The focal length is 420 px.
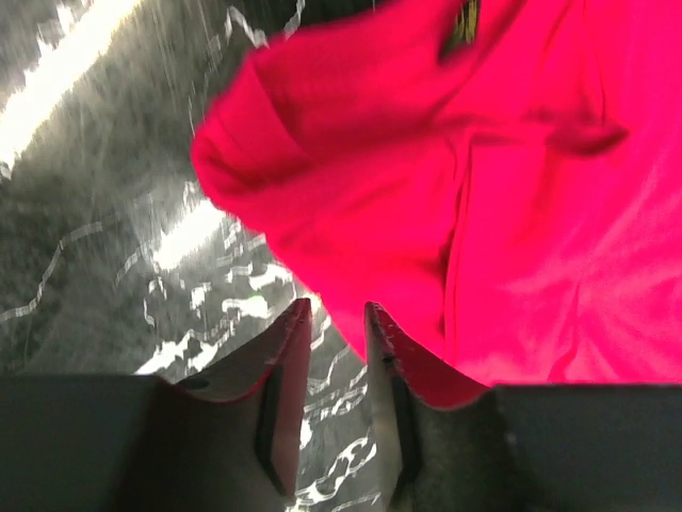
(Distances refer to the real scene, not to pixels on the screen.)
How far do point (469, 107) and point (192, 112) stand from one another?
10.1 centimetres

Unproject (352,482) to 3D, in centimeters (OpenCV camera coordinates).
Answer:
(0.7, 16.0, 29.7)

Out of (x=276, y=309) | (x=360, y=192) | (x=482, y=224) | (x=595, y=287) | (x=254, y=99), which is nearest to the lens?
(x=254, y=99)

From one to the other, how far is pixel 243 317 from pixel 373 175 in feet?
0.313

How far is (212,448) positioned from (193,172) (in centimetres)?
12.7

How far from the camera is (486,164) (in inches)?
6.42

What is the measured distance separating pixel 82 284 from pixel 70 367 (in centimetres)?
4.8

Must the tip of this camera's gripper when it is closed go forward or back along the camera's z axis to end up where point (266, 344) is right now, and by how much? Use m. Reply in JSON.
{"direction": "back", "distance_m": 0.048}

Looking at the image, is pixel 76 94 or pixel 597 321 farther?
pixel 597 321

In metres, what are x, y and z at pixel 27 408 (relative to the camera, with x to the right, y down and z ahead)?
(-0.025, 0.012, 0.033)

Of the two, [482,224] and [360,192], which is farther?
[482,224]

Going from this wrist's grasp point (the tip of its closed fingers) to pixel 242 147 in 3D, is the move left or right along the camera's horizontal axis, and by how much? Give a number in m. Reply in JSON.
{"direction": "left", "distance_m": 0.031}

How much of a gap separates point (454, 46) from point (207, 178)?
0.097m

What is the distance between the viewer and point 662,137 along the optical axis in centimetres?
19.0

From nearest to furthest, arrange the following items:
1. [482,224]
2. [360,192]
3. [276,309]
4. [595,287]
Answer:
1. [360,192]
2. [482,224]
3. [276,309]
4. [595,287]

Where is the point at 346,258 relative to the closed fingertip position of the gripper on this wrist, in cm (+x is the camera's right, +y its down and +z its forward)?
(0.4, -2.0, 2.1)

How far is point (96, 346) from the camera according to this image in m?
0.188

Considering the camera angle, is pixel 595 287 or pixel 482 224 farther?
pixel 595 287

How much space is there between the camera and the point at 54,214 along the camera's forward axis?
0.154 meters

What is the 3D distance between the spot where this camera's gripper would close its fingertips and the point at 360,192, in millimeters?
45

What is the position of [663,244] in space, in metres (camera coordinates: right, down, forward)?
(0.173, -0.008, 0.221)

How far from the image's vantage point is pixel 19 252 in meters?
0.158

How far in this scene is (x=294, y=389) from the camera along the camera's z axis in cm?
10.3

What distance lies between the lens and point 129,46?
5.19 inches

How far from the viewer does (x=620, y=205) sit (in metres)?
0.201

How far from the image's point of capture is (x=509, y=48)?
149 mm

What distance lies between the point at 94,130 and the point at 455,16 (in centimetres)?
13.0
